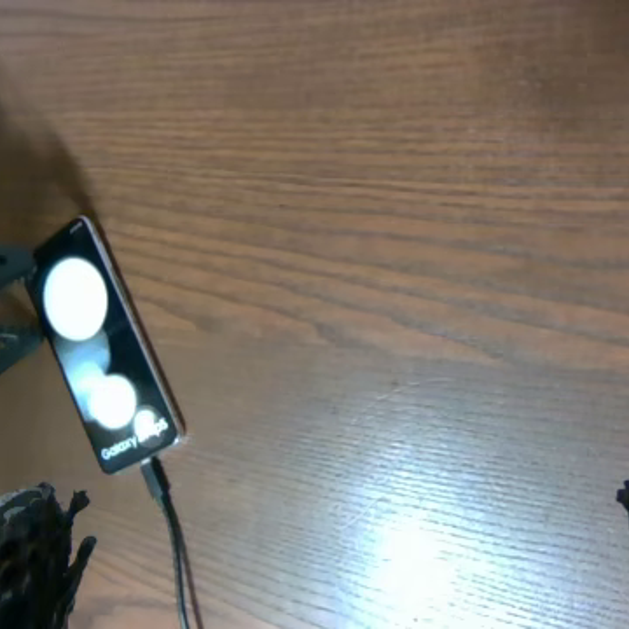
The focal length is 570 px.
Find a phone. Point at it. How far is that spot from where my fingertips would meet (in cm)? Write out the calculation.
Where the fingertips would meet: at (329, 520), depth ≈ 9.5 cm
Phone: at (116, 383), depth ≈ 36.9 cm
Forward = object depth - fingertip depth = 36.9 - 9.5 = 27.4 cm
Right of the fingertips ≈ -13.9 cm
Down from the fingertips ≈ 1.2 cm
Total distance = √(forward² + right² + down²) = √(27.4² + (-13.9)² + 1.2²) = 30.7 cm
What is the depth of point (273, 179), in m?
0.33
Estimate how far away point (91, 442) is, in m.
0.38
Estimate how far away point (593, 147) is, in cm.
26.8
